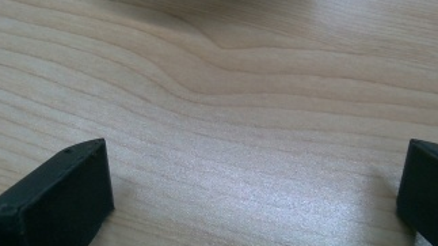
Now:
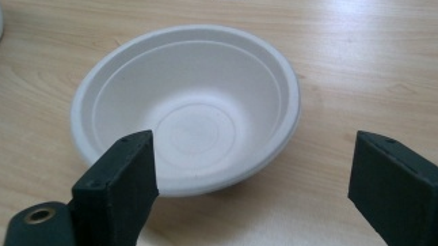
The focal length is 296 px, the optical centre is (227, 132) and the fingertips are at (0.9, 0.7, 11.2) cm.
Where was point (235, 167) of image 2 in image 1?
out of view
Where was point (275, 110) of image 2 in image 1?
out of view
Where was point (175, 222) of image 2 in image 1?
[199, 8]
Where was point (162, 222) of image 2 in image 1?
[181, 9]
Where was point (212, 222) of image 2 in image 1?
[244, 9]
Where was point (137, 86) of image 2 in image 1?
out of view
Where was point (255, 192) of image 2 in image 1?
out of view
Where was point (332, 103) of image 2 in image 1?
out of view
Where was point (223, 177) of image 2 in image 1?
out of view
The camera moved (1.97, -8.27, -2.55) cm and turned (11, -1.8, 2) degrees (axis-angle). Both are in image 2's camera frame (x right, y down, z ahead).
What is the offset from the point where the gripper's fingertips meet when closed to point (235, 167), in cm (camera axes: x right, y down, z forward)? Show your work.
In image 1: out of view, so can't triangulate
Depth by eye ~ 14.5 cm
Right of the camera = (x - centre x) * depth / focal length = (235 - 227) * 14.5 / 296 = 0.4 cm
Down from the camera = (y - centre y) * depth / focal length = (167 - 132) * 14.5 / 296 = 1.7 cm
Offset = (right, down, depth) - fingertips = (0.4, 1.7, 14.5) - (0.9, 0.7, 11.2) = (-0.5, 1.0, 3.3) cm
Between the fingers? no
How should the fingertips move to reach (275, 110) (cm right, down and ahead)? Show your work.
In image 1: out of view, so can't triangulate
Depth by eye ~ 18.0 cm
Right of the camera = (x - centre x) * depth / focal length = (275 - 227) * 18.0 / 296 = 2.9 cm
Down from the camera = (y - centre y) * depth / focal length = (110 - 132) * 18.0 / 296 = -1.3 cm
Offset = (right, down, depth) - fingertips = (2.9, -1.3, 18.0) - (0.9, 0.7, 11.2) = (2.0, -2.0, 6.8) cm
Between the fingers? no
